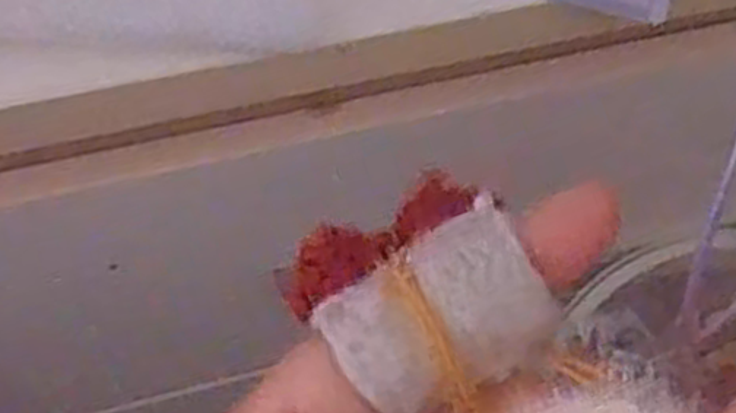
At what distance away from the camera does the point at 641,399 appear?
0.18 metres

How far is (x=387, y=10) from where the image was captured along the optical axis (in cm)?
36.3

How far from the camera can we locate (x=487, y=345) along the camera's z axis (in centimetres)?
19.3

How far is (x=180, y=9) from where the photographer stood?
1.173 ft

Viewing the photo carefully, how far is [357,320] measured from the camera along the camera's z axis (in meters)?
0.19

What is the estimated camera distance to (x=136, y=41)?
351mm

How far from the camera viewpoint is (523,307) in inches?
7.62

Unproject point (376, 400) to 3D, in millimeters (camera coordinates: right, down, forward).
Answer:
(2, 34, 191)

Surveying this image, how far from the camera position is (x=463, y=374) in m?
0.19

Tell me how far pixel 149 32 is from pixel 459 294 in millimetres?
196

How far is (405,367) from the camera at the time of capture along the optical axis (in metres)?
0.19

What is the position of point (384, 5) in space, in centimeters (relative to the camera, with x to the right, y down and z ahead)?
(0.6, -6.8, 36.3)

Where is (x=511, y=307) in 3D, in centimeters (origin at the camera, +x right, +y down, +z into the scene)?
(2.6, 1.8, 19.3)
